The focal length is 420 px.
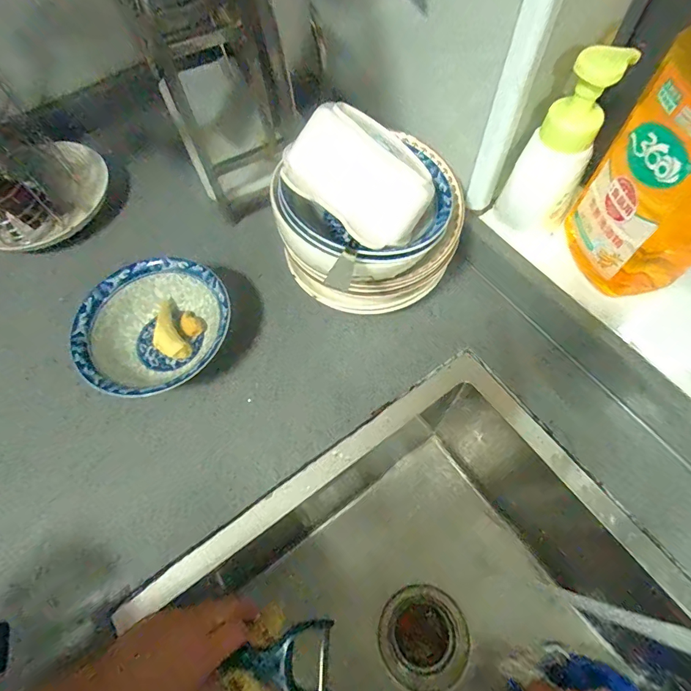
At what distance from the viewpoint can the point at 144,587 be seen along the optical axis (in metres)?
0.35

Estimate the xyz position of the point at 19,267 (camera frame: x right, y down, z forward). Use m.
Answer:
(-0.407, -0.097, 0.518)

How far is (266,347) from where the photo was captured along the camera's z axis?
1.483 feet

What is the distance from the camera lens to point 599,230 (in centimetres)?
37.6

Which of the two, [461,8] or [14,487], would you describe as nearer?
[461,8]

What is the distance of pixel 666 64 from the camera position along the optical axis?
11.36 inches

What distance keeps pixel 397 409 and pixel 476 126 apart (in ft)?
0.92

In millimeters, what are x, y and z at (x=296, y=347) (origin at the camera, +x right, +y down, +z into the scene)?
(-53, 2, 453)

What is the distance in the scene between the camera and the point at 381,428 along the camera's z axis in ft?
1.34

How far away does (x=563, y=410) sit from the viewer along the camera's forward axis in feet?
1.35

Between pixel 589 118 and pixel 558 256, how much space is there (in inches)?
5.09

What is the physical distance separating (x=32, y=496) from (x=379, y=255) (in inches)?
15.90

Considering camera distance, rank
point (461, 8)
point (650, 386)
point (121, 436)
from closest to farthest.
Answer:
point (461, 8)
point (650, 386)
point (121, 436)

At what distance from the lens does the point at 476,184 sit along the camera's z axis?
429mm

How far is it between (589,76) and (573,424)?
30.0 cm

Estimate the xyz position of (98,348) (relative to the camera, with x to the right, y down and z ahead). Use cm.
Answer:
(-25.2, 0.3, 42.5)

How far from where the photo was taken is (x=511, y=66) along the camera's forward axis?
327mm

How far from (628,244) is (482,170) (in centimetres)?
14.8

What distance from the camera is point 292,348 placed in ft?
1.48

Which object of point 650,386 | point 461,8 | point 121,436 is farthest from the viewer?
point 121,436

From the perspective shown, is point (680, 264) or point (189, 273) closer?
point (680, 264)

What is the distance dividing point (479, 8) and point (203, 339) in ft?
1.25
